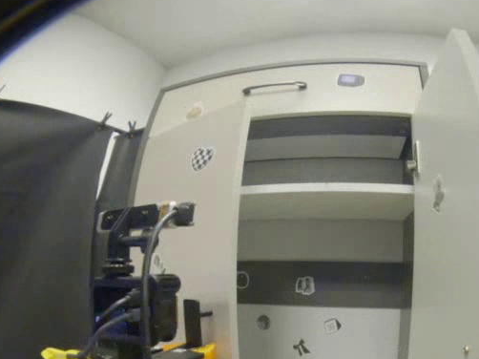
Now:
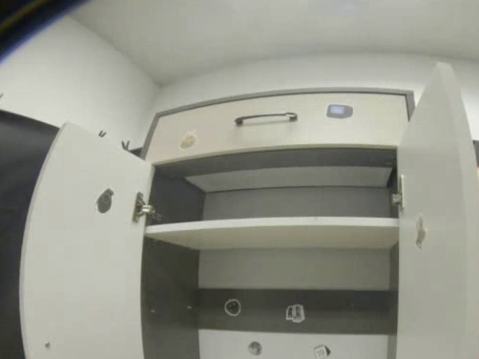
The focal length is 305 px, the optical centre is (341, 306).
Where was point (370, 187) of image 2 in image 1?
[383, 158]
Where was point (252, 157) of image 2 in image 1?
[260, 125]
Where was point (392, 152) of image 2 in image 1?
[406, 119]
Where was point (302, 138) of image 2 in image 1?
[313, 106]
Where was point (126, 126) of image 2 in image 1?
[132, 105]
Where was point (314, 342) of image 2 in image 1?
[324, 315]
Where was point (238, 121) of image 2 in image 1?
[245, 91]
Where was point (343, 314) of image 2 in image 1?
[355, 288]
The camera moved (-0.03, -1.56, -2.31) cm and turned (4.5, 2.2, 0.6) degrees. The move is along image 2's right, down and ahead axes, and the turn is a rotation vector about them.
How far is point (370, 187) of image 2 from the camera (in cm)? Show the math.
In image 1: (383, 158)
Lens distortion: too large to triangulate
Depth ≈ 72.5 cm
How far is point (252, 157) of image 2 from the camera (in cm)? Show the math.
In image 1: (260, 125)
Lens distortion: too large to triangulate
Depth ≈ 48.5 cm
